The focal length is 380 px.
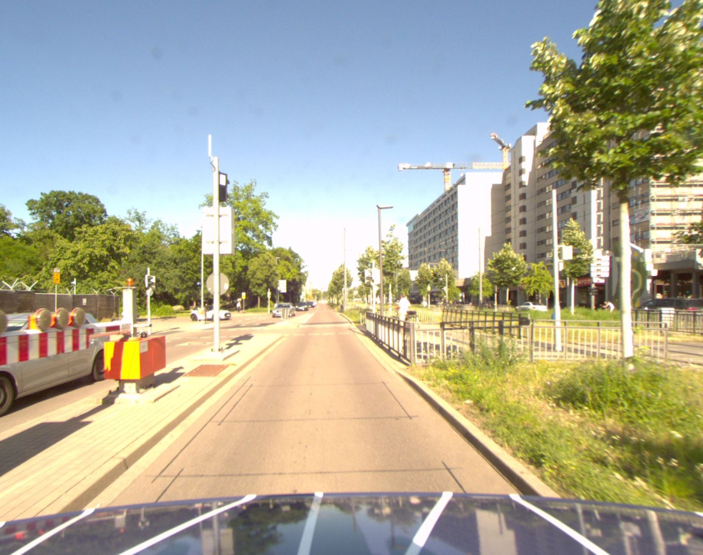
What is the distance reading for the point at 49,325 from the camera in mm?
6250

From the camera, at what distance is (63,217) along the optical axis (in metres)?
67.2

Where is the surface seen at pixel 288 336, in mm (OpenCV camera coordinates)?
(-3014, 2725, 17190)

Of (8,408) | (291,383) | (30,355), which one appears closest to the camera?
(30,355)

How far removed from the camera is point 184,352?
12516 millimetres

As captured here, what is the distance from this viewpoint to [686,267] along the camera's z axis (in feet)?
134

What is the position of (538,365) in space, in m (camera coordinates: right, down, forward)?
(3.79, 1.84, 8.18)

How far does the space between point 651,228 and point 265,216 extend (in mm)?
56366

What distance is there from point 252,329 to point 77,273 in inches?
619

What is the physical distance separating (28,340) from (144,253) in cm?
4244

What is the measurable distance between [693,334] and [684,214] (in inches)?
2227

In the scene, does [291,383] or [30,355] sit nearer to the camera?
[30,355]

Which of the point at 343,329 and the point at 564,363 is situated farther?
the point at 343,329

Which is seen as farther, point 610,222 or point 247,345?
point 610,222

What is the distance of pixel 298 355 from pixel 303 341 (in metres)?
3.79

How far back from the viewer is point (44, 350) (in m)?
3.58

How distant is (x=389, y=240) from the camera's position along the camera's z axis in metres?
25.8

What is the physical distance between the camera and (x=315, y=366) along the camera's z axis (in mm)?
9258

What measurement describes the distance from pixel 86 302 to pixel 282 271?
4577 centimetres

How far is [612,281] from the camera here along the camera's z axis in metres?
50.4

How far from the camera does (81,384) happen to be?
21.7 feet

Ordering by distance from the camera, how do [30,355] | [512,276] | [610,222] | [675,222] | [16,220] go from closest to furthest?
[30,355]
[512,276]
[16,220]
[675,222]
[610,222]

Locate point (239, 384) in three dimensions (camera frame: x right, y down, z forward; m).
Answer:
(-2.30, 2.15, 7.32)
